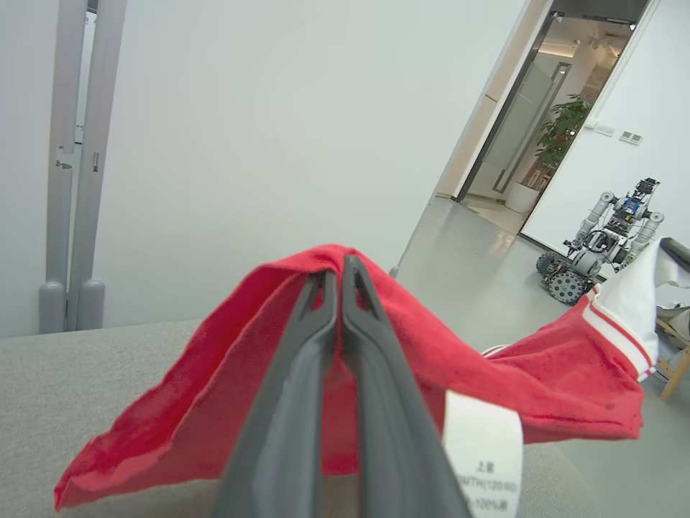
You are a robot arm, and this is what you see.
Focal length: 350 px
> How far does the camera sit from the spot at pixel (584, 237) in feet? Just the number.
8
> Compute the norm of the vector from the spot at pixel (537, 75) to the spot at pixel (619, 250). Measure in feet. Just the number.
8
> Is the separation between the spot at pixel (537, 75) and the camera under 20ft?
Yes
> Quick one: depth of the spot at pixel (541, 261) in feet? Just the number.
9
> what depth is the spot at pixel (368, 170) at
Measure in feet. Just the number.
3
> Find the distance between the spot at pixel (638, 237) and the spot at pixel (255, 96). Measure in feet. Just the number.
9
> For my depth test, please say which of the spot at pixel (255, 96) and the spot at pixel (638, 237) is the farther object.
spot at pixel (638, 237)
